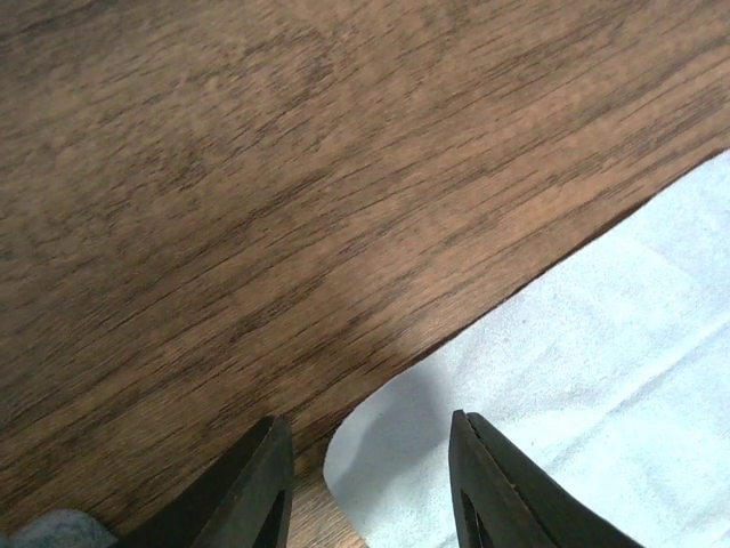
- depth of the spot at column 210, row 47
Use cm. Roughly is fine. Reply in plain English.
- The spot at column 210, row 47 appears at a camera distance of 9 cm.
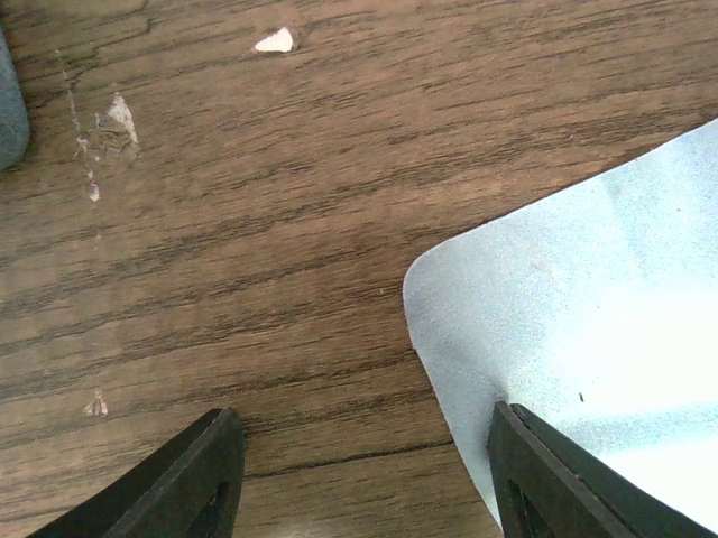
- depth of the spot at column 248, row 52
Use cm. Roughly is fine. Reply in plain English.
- The spot at column 248, row 52 appears at a camera distance of 9 cm.
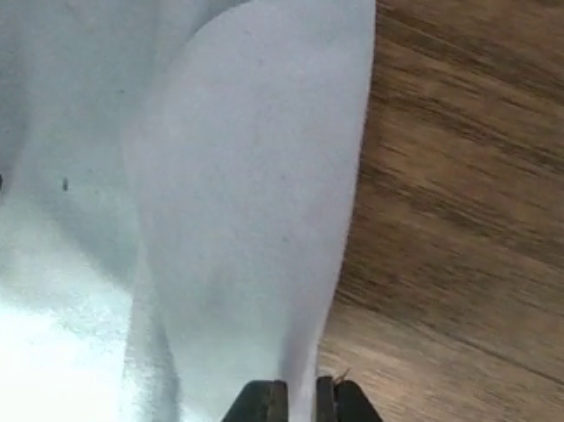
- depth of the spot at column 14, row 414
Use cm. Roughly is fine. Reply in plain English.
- The spot at column 14, row 414 appears at a camera distance of 14 cm.
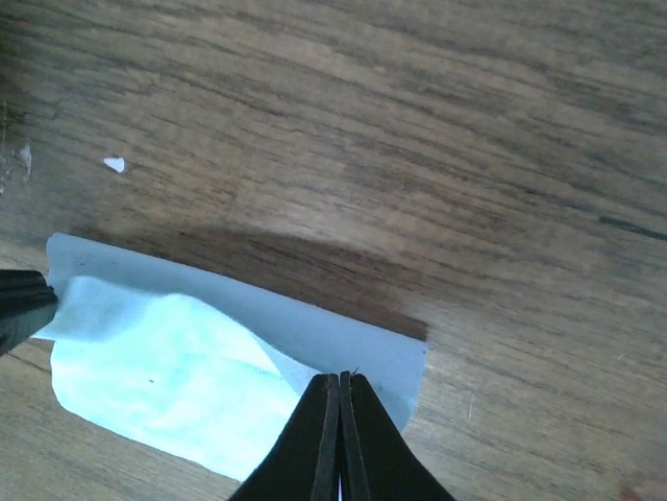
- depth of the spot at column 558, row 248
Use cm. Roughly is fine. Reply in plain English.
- The spot at column 558, row 248 appears at a camera distance of 12 cm.
